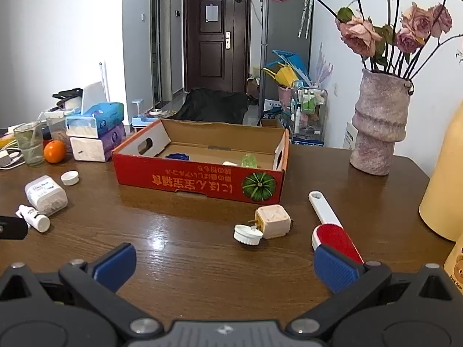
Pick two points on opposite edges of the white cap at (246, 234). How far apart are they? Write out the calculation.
Actual span: about 3.9 cm
Edges: (234, 233), (262, 237)
Span in pixels = sqrt((262 - 234)^2 + (237 - 233)^2) = 28 px
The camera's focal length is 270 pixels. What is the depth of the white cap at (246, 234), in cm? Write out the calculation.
Depth = focal length * actual span / span in pixels = 270 * 3.9 / 28 = 37.6 cm
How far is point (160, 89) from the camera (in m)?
3.877
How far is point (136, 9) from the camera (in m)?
2.576
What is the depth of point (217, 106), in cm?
184.9
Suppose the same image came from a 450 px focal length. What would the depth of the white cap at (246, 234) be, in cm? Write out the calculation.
Depth = focal length * actual span / span in pixels = 450 * 3.9 / 28 = 62.7 cm
